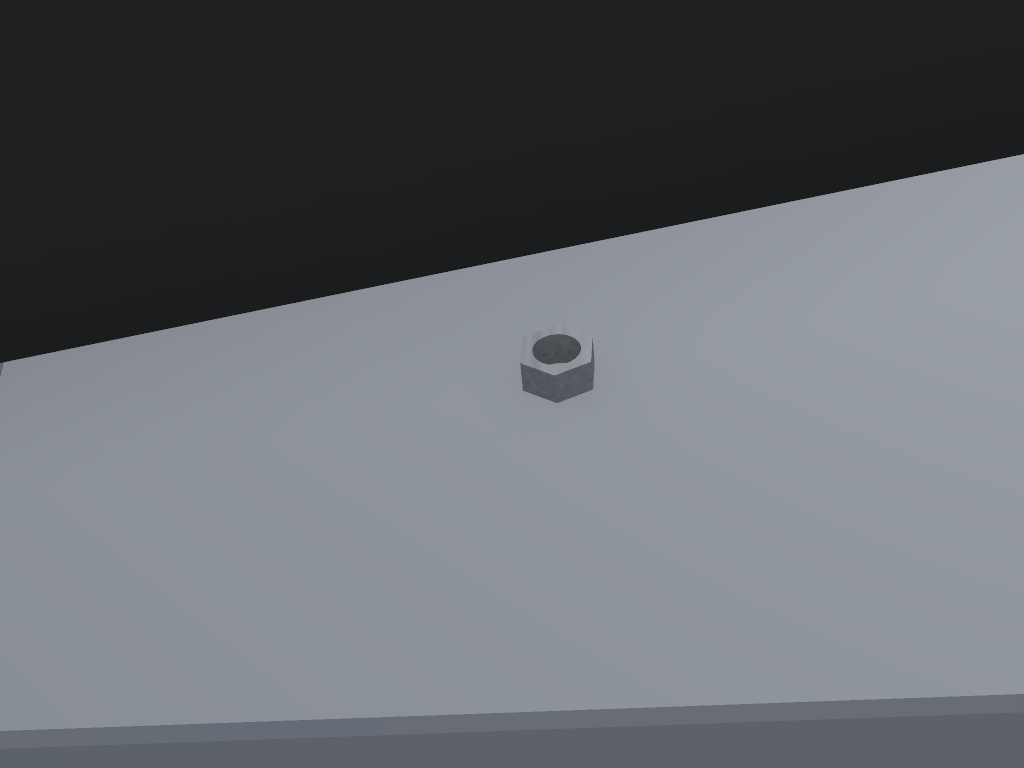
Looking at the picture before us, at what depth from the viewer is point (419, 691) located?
0.384 m

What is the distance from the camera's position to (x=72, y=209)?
0.441 meters

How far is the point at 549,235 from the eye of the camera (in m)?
0.469

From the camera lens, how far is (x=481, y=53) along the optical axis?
17.33 inches

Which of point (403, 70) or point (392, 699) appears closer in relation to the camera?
point (392, 699)

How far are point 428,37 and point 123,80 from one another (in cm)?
5.5

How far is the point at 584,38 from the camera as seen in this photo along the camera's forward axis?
44.3 cm

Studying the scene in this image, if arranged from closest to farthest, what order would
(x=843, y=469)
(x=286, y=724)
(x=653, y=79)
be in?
(x=286, y=724)
(x=843, y=469)
(x=653, y=79)

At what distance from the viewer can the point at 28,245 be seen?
1.454 ft

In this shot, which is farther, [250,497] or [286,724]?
[250,497]

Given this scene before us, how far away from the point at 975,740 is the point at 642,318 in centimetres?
11.3

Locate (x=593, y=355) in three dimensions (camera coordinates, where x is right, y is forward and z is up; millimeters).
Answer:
(15, 441, 5)

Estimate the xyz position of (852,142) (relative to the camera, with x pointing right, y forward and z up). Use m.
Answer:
(0.067, 0.472, 0.047)

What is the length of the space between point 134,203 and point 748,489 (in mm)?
125

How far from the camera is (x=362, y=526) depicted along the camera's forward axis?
0.415m

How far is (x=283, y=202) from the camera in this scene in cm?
45.0

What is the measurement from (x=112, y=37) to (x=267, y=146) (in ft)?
0.120
